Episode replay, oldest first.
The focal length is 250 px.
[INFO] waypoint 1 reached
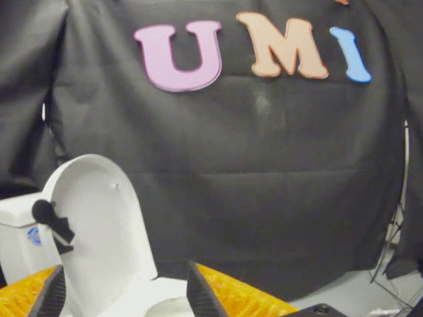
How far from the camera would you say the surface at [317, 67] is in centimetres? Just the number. 86.3
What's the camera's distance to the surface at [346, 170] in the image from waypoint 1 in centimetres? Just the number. 88.5
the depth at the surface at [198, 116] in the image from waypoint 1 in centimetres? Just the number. 82.1
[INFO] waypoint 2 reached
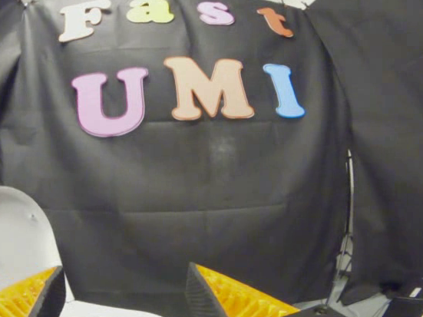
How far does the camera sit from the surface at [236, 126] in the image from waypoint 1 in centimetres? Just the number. 83.2
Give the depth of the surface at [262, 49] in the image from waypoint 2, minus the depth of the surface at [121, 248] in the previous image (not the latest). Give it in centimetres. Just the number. 54.2
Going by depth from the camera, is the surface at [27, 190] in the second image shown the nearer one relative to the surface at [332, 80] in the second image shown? yep
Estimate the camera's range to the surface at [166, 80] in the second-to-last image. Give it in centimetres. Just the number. 80.9
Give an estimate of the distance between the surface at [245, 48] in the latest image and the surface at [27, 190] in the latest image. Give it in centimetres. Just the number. 115.2
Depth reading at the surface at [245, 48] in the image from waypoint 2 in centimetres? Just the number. 107.0
